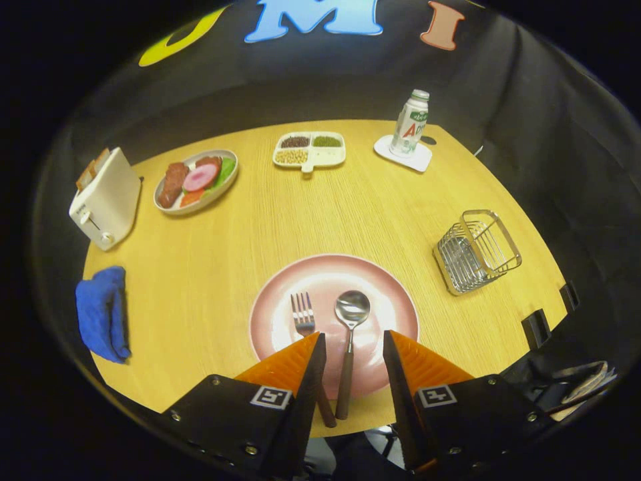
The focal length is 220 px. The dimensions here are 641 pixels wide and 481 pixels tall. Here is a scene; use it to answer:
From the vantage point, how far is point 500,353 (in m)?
0.20

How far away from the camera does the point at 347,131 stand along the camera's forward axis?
57.7cm

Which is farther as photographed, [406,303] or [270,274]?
[270,274]

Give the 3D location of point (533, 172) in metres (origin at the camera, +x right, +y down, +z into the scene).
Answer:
(0.770, -0.317, 0.479)

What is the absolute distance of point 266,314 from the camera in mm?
241

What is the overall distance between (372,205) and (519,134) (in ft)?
2.53

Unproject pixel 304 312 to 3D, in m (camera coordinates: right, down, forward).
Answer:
(-0.022, 0.099, 0.251)

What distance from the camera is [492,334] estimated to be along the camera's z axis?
0.728 ft

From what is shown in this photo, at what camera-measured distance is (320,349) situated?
123 mm

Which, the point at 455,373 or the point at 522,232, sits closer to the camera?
the point at 455,373

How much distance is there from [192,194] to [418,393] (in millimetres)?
454

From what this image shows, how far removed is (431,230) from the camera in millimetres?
340

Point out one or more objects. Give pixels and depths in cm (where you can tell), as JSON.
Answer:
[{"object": "pink plate", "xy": [392, 300], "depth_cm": 25.7}, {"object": "toaster", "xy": [106, 199]}, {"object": "blue cloth", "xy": [101, 313]}, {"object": "divided tray", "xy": [332, 157], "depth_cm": 45.3}, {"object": "spoon", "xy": [350, 328], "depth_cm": 23.9}, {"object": "oval dish", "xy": [165, 205]}]

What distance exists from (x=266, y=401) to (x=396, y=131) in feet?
1.86

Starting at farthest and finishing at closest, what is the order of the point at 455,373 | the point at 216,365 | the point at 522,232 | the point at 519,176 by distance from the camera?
the point at 519,176 → the point at 522,232 → the point at 216,365 → the point at 455,373

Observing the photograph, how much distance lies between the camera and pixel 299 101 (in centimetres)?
52.9

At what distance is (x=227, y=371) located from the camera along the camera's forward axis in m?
0.21

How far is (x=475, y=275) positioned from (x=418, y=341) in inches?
5.04
